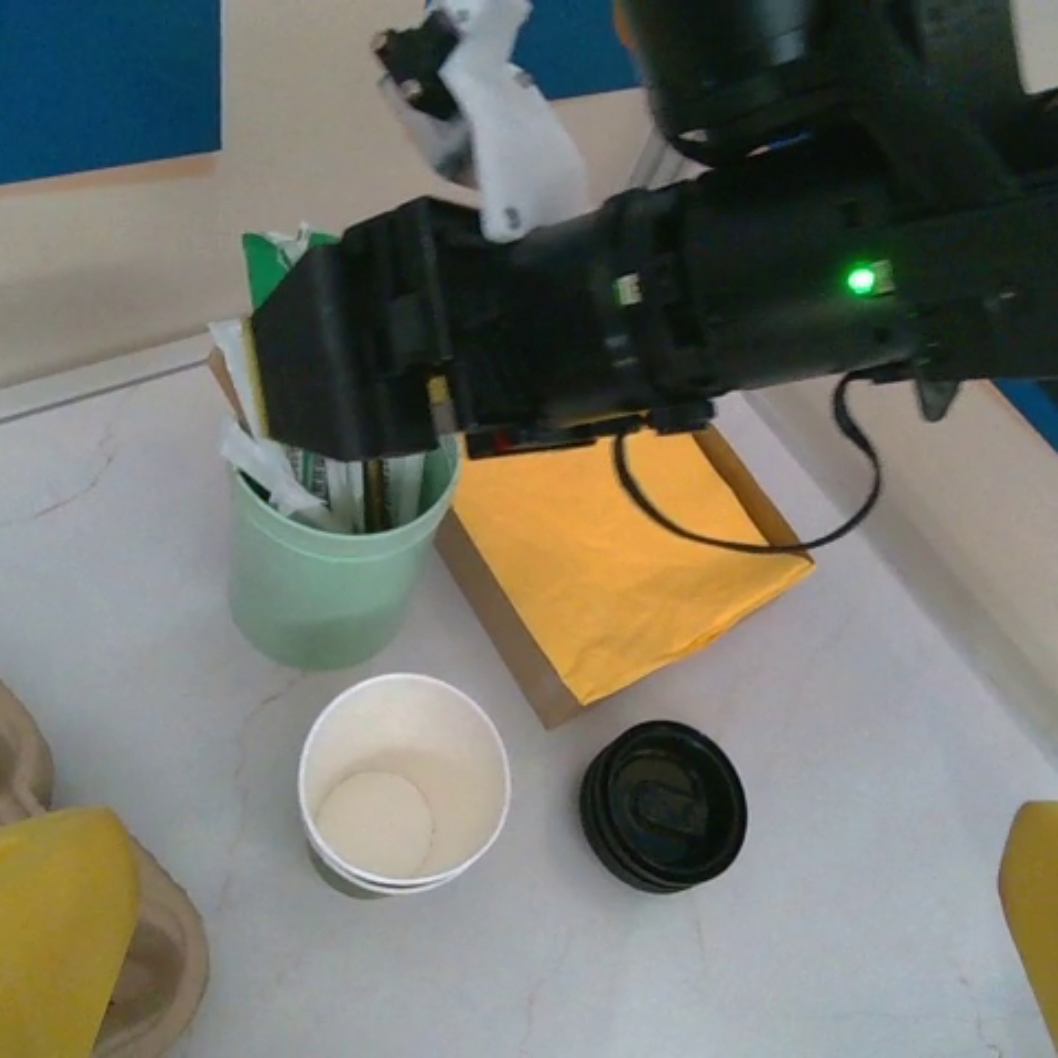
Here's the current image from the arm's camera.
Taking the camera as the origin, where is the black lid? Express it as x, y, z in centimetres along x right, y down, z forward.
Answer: (6.2, 15.1, 49.0)
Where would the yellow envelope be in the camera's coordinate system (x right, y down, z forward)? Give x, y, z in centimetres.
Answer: (4.1, 4.2, 53.8)
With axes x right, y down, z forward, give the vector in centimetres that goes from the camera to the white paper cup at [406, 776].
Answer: (-7.7, 13.1, 45.7)
